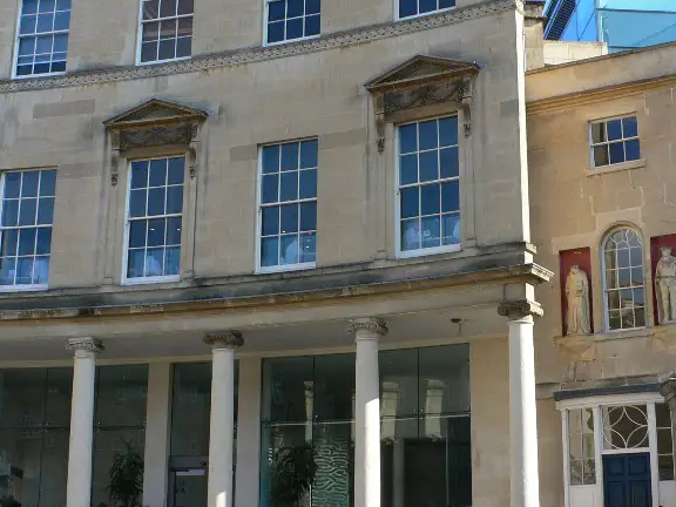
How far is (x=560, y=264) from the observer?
2175 centimetres

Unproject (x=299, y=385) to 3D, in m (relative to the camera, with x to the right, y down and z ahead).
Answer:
(-0.75, 2.61, 23.45)

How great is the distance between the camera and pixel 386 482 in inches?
868

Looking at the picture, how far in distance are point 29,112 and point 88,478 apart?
788 centimetres

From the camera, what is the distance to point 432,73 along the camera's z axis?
2154cm

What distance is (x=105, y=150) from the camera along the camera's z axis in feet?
79.1

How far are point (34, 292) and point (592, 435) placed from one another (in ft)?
36.8

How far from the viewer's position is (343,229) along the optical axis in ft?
71.6

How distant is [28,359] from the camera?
25426 millimetres

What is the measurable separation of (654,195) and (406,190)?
14.9 feet

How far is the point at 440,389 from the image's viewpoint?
22.0 meters

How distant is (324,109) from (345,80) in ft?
2.29

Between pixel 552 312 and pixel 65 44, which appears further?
pixel 65 44

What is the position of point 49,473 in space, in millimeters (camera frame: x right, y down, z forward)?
(-6097, 4661, 25411)

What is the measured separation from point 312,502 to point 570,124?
8.77 meters

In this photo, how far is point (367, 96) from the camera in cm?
2231

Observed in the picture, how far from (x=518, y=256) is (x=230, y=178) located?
6314 mm

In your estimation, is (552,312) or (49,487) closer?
(552,312)

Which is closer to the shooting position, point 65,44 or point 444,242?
point 444,242

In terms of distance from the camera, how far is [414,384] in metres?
22.3

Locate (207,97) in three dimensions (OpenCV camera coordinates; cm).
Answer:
(-263, -313, 2379)
